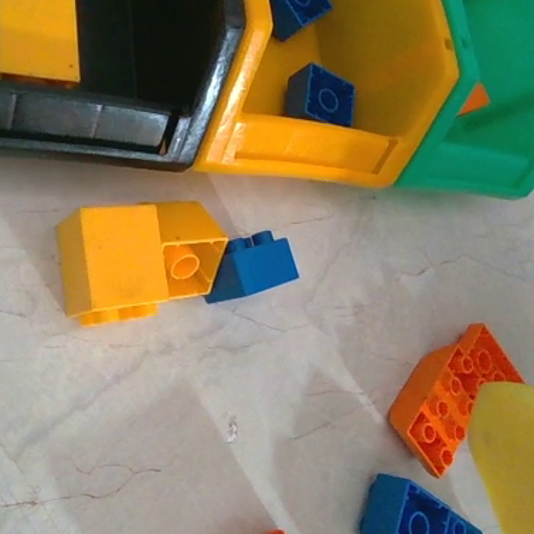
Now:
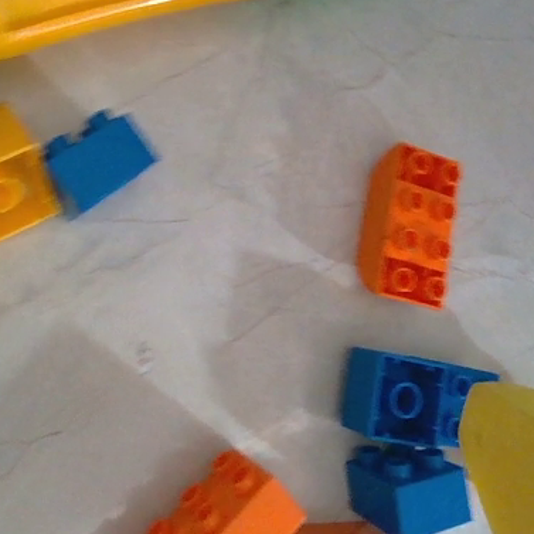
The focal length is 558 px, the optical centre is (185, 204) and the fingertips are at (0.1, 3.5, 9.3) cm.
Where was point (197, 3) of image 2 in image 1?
[338, 179]
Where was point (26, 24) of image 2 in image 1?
[243, 157]
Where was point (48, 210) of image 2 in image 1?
[206, 288]
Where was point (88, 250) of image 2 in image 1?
[214, 329]
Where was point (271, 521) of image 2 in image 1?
out of view
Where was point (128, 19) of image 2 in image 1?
[297, 175]
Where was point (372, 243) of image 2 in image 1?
[411, 398]
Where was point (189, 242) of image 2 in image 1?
[280, 349]
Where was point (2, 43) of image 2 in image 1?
[223, 163]
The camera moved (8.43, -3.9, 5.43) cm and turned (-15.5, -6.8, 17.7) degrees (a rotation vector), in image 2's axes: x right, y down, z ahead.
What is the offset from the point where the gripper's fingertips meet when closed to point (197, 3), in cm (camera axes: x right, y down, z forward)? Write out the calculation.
Match in image 1: (338, 179)
Lens distortion: small
With the camera's turn undone = (338, 179) rotated by (15.5, 6.8, -17.7) degrees = (382, -43)
Shift in x = 382 - 197 = 185 px
Pixels from centre = 382 - 185 = 197 px
Depth = (focal length * move right - pixels from centre * move ahead) / shift = (558 * 8.43 - 197 * 5.43) / 185 = (4703.94 - 1069.71) / 185 = 3634.23 / 185 = 19.6 cm
Right of the camera = (x - centre x) * depth / focal length = (197 - 185) * 19.6 / 558 = 0.4 cm
Down from the camera = (y - centre y) * depth / focal length = (3 - 204) * 19.6 / 558 = -7.1 cm
Offset = (right, down, depth) - fingertips = (0.4, -7.1, 19.6) - (0.1, 3.5, 9.3) = (0.3, -10.6, 10.3) cm
Is that point where the fingertips would close? no
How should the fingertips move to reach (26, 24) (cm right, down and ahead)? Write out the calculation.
Match in image 1: (243, 157)
Lens distortion: small
With the camera's turn undone = (243, 157) rotated by (15.5, 6.8, -17.7) degrees = (273, -31)
Shift in x = 273 - 26 = 247 px
Pixels from centre = 273 - 185 = 88 px
Depth = (focal length * move right - pixels from centre * move ahead) / shift = (558 * 8.43 - 88 * 5.43) / 247 = (4703.94 - 477.84) / 247 = 4226.1 / 247 = 17.1 cm
Right of the camera = (x - centre x) * depth / focal length = (26 - 185) * 17.1 / 558 = -4.9 cm
Down from the camera = (y - centre y) * depth / focal length = (24 - 204) * 17.1 / 558 = -5.5 cm
Offset = (right, down, depth) - fingertips = (-4.9, -5.5, 17.1) - (0.1, 3.5, 9.3) = (-5.0, -9.0, 7.8) cm
Is that point where the fingertips would close? no
